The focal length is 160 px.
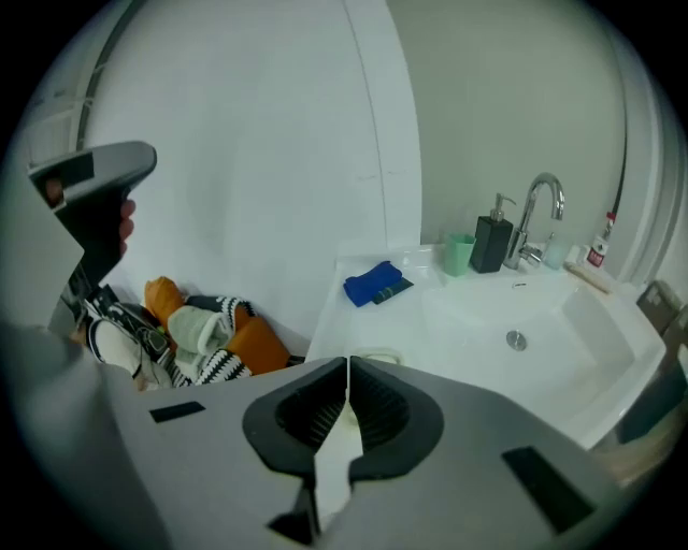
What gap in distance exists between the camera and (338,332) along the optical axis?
1.043 feet

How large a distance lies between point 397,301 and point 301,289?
1.314ft

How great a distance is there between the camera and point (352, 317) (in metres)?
0.351

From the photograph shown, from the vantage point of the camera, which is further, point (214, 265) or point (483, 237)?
point (214, 265)

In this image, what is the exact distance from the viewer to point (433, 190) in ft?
1.711

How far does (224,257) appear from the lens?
60.8 cm

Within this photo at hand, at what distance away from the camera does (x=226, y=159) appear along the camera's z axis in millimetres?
372

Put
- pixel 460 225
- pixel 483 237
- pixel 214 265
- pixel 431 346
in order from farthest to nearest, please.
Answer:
pixel 214 265, pixel 460 225, pixel 483 237, pixel 431 346

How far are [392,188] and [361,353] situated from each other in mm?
388

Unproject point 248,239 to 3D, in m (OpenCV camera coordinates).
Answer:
(-0.348, -0.132, 0.532)

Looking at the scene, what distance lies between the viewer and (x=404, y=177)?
353mm

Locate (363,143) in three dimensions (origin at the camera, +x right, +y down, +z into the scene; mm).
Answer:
(44, -313, 322)

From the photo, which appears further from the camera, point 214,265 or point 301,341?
point 301,341

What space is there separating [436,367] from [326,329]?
21.6 cm

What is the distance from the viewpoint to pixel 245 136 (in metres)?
0.332

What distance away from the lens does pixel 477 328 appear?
0.930ft

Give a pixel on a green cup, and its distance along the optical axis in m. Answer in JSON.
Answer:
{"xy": [459, 256], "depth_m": 0.350}

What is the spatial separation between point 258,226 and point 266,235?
0.041m
